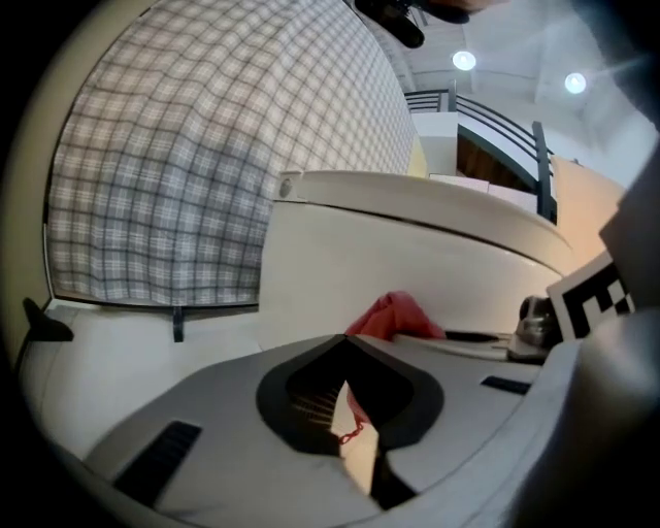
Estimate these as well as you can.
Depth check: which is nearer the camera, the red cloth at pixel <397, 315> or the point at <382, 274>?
red cloth at pixel <397, 315>
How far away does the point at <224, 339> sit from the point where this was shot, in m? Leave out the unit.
0.353
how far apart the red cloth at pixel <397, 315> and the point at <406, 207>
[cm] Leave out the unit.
12.4
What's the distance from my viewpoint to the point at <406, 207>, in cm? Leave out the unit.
17.3
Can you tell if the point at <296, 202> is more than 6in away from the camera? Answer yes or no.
yes
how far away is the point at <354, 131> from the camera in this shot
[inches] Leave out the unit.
24.8
